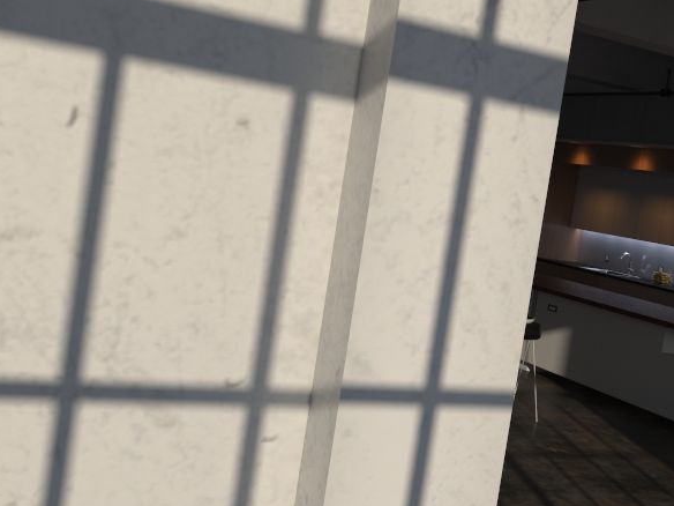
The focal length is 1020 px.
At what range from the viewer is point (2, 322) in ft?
6.05

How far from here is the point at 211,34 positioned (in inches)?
75.5

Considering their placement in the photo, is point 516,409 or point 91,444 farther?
point 516,409

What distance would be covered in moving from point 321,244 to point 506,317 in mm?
412

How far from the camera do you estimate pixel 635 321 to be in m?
9.38

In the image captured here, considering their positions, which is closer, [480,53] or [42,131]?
[42,131]

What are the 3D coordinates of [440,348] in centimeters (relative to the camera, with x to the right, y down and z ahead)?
(21, 19, 205)

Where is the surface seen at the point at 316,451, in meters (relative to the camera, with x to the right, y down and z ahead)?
(-0.04, 0.39, 2.04)

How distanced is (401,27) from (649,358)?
25.8 ft

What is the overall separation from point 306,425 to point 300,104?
647 mm

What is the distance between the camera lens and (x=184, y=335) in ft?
6.48

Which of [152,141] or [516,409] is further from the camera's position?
[516,409]

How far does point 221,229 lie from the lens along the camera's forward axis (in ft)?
6.48

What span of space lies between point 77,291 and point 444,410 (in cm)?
75

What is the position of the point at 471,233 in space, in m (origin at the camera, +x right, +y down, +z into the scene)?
(0.27, -0.04, 2.04)

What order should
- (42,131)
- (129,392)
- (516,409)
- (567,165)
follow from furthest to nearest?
1. (567,165)
2. (516,409)
3. (129,392)
4. (42,131)

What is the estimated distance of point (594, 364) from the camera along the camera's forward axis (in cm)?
986

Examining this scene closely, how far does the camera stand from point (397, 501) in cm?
205

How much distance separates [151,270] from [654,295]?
11079mm

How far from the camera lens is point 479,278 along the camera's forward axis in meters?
2.06

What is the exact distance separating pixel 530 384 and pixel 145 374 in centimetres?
865

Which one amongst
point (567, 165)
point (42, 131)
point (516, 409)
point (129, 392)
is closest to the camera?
point (42, 131)

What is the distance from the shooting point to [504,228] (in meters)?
2.07
